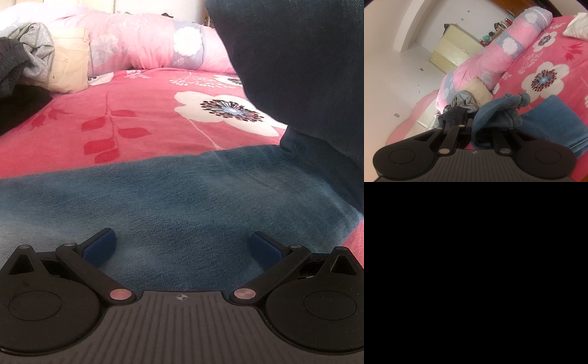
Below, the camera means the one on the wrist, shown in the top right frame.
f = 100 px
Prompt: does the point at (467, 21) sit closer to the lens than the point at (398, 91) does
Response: nope

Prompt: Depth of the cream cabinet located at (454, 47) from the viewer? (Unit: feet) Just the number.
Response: 6.9

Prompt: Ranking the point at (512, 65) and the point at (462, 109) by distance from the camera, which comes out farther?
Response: point at (512, 65)

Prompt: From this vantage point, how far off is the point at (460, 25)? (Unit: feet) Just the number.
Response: 7.1

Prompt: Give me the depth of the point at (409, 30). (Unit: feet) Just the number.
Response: 5.3

